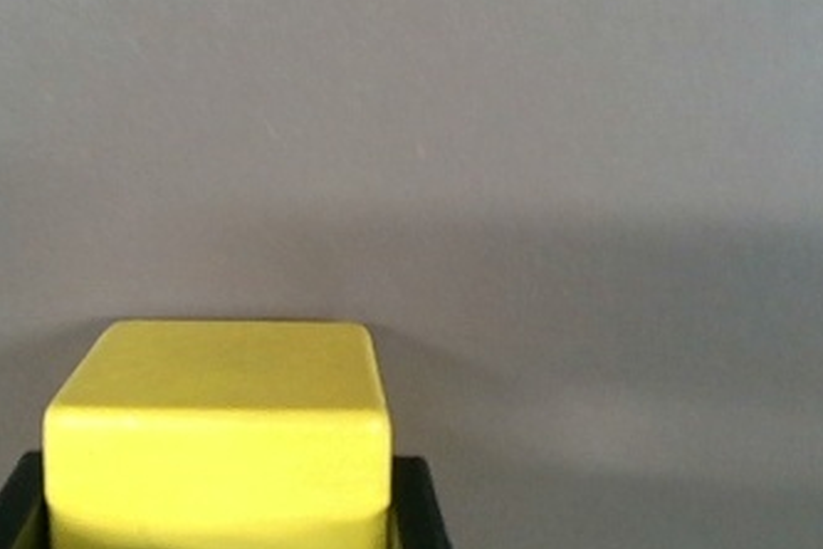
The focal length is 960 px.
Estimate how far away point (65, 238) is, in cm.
18.4
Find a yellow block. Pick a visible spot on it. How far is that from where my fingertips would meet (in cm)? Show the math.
Where the fingertips would meet: at (229, 510), depth ≈ 16.4 cm
Yellow block: at (218, 453), depth ≈ 13.7 cm
Forward = object depth - fingertip depth = 13.7 - 16.4 = -2.7 cm
Right of the fingertips ≈ 0.0 cm
Down from the fingertips ≈ -1.8 cm
Total distance = sqrt(forward^2 + right^2 + down^2) = sqrt((-2.7)^2 + 0.0^2 + (-1.8)^2) = 3.2 cm
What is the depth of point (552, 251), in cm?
18.3
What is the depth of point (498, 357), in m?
0.186
